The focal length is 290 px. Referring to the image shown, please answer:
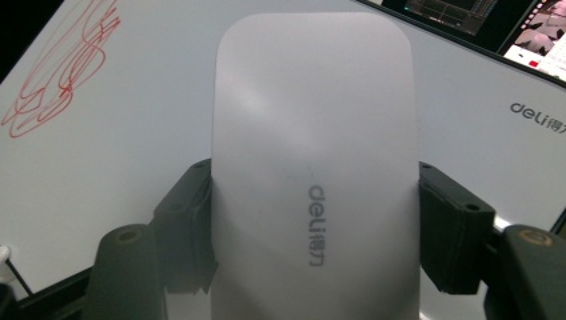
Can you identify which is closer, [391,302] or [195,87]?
[391,302]

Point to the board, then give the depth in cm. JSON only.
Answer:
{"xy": [134, 120], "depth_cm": 21.5}

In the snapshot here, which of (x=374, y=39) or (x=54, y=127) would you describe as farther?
(x=54, y=127)

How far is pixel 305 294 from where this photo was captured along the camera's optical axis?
8.0 cm

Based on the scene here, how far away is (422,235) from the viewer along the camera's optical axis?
0.082m

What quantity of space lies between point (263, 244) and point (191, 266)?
0.065 ft

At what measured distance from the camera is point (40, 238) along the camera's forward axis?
0.213 meters

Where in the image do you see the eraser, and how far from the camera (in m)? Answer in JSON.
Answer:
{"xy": [314, 166], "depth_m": 0.082}

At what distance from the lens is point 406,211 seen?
3.24 inches

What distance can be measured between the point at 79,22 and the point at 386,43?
28.3cm

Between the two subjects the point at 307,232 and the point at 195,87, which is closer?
the point at 307,232

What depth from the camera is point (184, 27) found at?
0.735 feet

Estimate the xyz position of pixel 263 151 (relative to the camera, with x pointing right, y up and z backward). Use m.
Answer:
(-0.005, 0.002, -0.083)

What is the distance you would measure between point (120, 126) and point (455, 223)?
0.734ft

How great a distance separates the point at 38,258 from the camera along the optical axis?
0.210 m

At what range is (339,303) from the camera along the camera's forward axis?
3.14 inches

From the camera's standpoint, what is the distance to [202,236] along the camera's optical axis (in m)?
0.074

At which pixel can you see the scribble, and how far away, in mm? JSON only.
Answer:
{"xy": [63, 66], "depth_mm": 248}

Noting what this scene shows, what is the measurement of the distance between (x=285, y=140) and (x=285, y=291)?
4.2 centimetres

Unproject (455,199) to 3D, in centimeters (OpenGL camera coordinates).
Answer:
(4.3, -1.0, -7.2)
